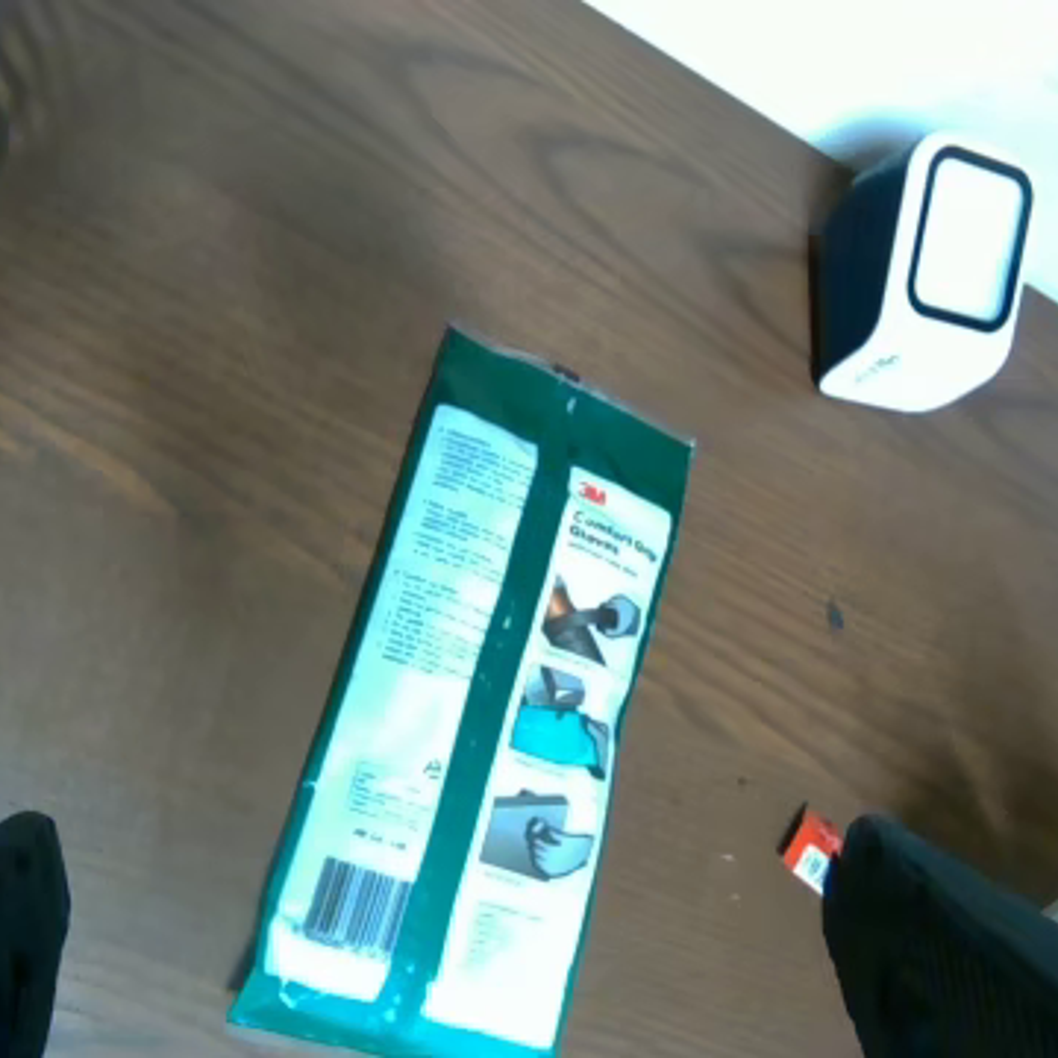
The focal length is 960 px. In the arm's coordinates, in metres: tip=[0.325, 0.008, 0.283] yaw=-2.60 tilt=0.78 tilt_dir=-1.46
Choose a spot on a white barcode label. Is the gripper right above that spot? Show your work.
White barcode label: pixel (357, 909)
Where the gripper would land: (136, 787)
Offset right in the image ≈ 0.083 m
Offset up in the image ≈ -0.046 m
Image right, in the arm's axes = (cos(yaw), sin(yaw)) = (cos(-2.60), sin(-2.60)) = (-0.857, -0.516)
Image up, in the arm's axes = (-sin(yaw), cos(yaw)) = (0.516, -0.857)
Move = offset right * image right + offset up * image up = 0.083 * (-0.857, -0.516) + (-0.046) * (0.516, -0.857) = (-0.095, -0.003) m
New position = tip + move = (0.325, 0.008) + (-0.095, -0.003) = (0.230, 0.005) m
Length of the move = sqrt((-0.095)^2 + (-0.003)^2) = 0.095 m
Lined up (within 0.02 m)? 0.095 >= 0.02, so no
